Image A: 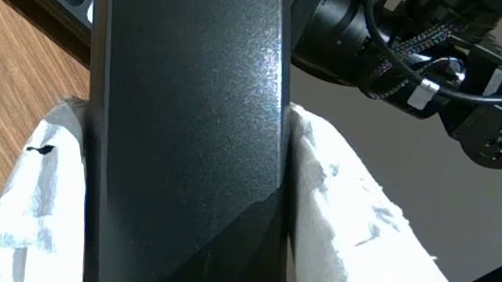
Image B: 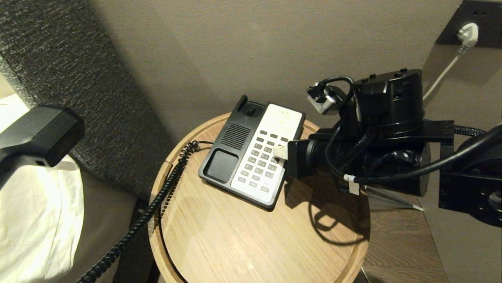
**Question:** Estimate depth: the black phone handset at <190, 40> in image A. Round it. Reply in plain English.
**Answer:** It's about 10 cm away.

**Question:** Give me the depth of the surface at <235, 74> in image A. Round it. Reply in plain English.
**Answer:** 10 cm or so.

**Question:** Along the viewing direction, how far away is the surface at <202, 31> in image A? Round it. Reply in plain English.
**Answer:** 10 cm from the camera.

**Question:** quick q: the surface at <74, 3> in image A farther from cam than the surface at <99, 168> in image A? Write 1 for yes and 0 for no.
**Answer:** 1

